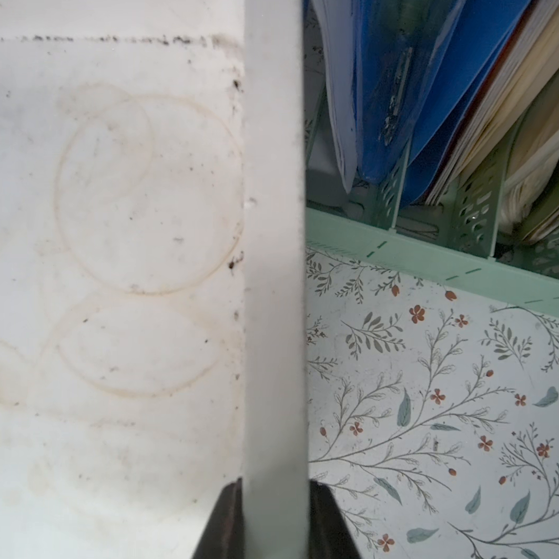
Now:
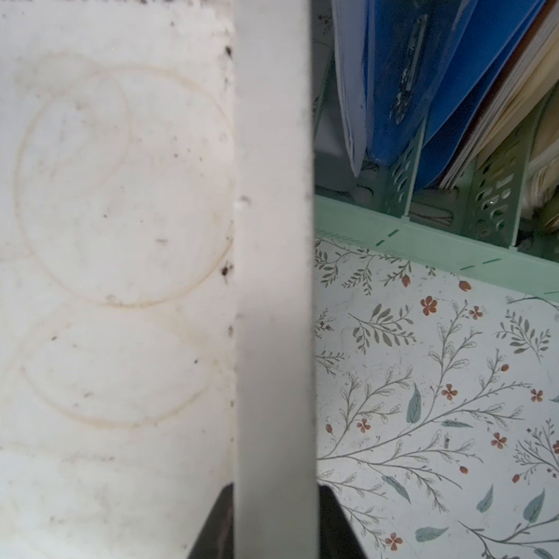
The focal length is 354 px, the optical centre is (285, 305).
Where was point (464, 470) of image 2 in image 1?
[452, 472]
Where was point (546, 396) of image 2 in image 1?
[529, 401]
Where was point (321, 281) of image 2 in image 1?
[315, 290]
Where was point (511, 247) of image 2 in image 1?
[490, 258]
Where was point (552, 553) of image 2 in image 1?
[539, 553]
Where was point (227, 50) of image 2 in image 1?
[235, 83]
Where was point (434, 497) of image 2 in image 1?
[424, 498]
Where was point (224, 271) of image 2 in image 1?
[231, 265]
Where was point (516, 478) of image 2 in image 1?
[502, 480]
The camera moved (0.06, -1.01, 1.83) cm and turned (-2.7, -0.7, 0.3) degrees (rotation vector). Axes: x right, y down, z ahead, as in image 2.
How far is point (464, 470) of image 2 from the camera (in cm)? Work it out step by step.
In image 1: (452, 472)
Lens distortion: small, but non-square pixels can throw off triangulation
Depth ≈ 34.2 cm
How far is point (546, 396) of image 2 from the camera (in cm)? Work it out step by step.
In image 1: (529, 401)
Lens distortion: small, but non-square pixels can throw off triangulation
Depth ≈ 34.8 cm
